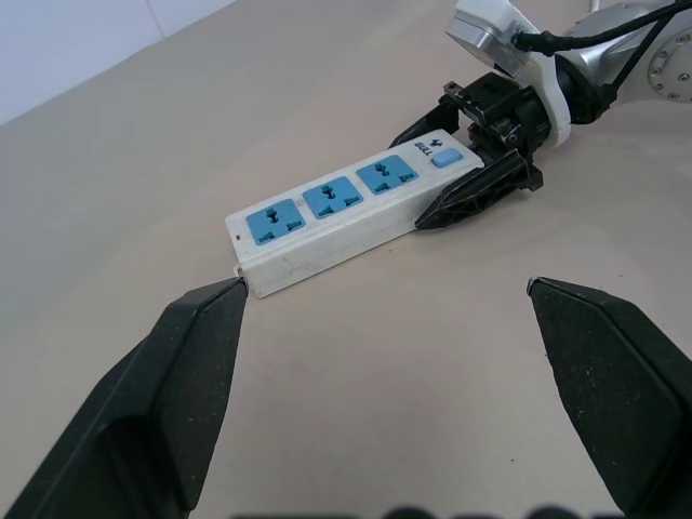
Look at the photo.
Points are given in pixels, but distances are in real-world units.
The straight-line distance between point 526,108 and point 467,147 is 0.052 meters.
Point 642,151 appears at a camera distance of 0.310 meters.
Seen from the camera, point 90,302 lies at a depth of 0.307 meters.
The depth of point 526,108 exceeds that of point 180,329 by 0.192 meters.
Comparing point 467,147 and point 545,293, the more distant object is point 467,147.
